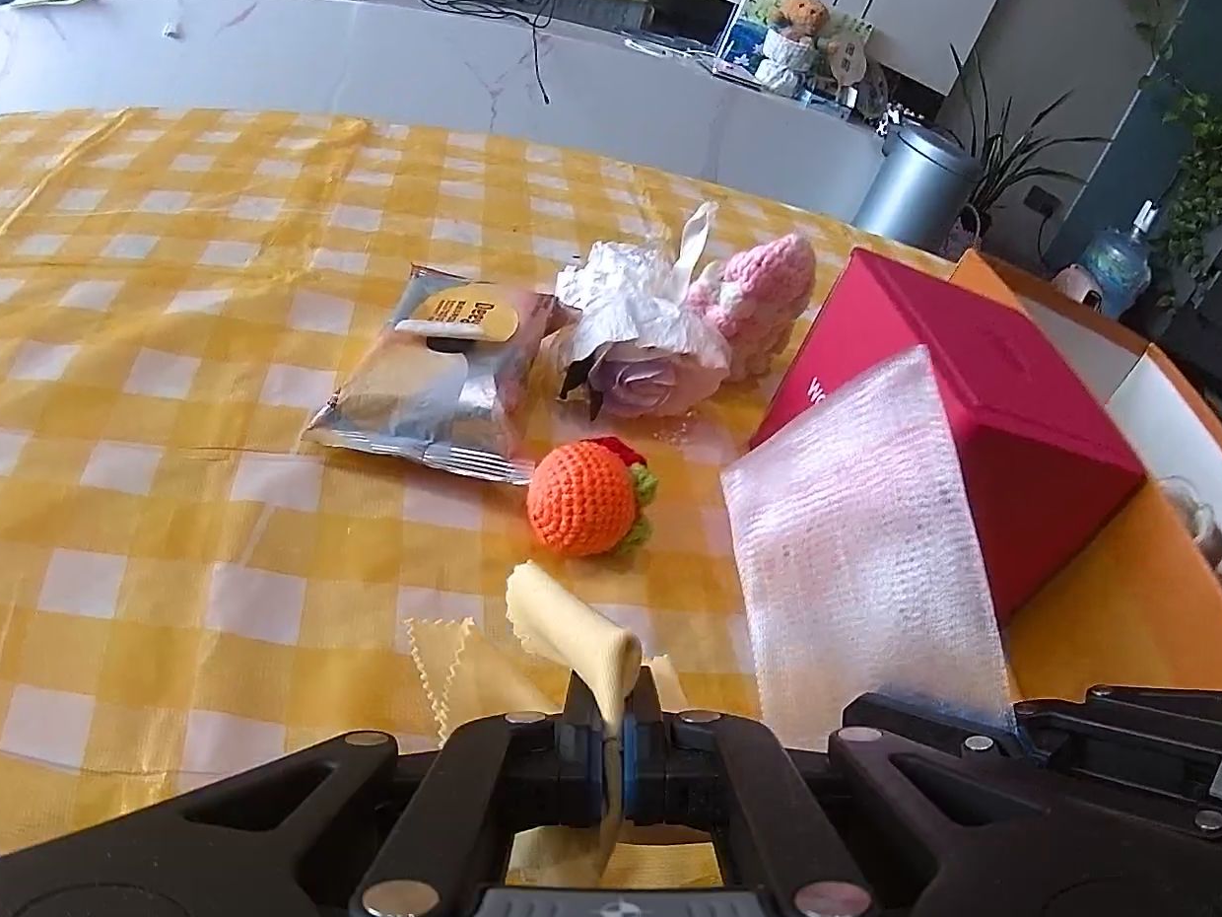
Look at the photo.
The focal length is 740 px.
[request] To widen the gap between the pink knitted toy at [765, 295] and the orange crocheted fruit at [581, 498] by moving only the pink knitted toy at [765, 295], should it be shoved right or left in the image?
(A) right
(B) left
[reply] A
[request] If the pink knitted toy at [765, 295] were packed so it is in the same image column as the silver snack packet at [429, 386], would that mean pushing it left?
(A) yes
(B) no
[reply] A
